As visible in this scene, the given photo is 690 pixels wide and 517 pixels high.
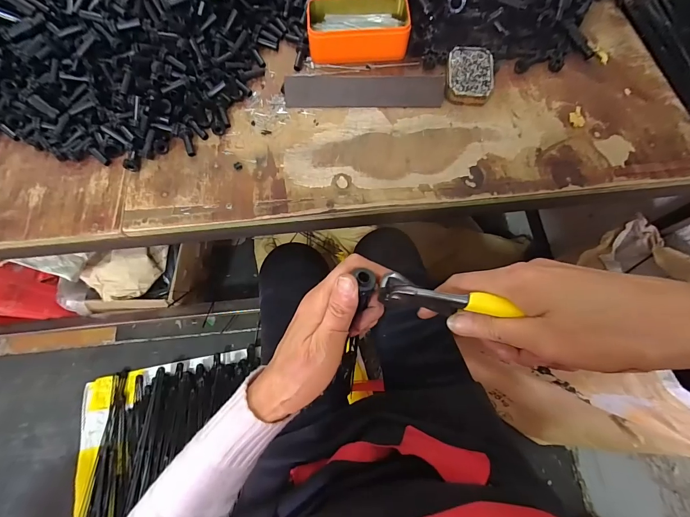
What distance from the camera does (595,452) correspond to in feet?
2.824

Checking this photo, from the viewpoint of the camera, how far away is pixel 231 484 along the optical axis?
0.274 metres

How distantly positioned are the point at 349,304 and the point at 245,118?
0.352m

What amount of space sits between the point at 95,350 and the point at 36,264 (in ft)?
1.692

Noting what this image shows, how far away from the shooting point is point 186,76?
44.2cm

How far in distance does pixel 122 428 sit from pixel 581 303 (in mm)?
1218

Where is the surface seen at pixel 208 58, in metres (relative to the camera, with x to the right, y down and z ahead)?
(-0.188, -0.274, 0.461)

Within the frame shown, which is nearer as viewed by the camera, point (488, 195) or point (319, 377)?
point (319, 377)

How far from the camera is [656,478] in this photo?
70.2 centimetres

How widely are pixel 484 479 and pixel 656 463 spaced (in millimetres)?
614

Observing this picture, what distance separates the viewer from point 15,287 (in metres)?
0.757

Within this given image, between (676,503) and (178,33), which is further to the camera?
(676,503)

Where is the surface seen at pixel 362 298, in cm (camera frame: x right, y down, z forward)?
(1.5, 3.3, 27.5)

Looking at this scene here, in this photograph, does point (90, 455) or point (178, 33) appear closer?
point (178, 33)

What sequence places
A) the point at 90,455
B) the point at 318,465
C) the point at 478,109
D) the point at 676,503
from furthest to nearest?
the point at 90,455
the point at 676,503
the point at 478,109
the point at 318,465

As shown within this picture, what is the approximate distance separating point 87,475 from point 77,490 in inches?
1.49

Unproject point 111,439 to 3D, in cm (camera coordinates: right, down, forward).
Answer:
(-67.7, 52.7, 97.5)

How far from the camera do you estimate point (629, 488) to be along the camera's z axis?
2.531 ft

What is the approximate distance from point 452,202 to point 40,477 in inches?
51.81

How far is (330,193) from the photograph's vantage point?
0.429 metres

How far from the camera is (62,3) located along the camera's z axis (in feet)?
1.423

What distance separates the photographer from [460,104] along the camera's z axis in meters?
0.472

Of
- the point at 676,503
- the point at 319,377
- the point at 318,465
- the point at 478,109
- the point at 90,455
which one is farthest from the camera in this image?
the point at 90,455
